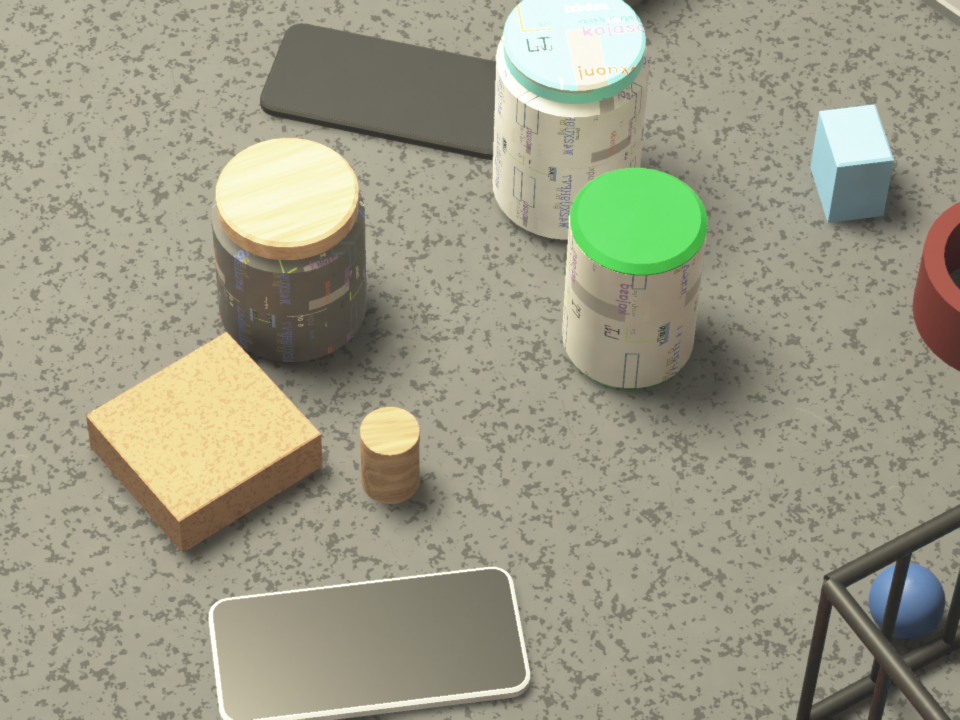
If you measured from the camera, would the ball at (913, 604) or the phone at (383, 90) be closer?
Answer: ball
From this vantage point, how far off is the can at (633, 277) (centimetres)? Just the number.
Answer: 163
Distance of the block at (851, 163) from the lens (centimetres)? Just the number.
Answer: 175
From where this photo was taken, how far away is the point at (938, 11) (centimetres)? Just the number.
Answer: 189
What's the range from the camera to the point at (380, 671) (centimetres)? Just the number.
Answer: 159
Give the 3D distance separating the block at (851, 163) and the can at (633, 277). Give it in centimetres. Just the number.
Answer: 19
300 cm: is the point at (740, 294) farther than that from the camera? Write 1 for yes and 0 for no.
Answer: 0
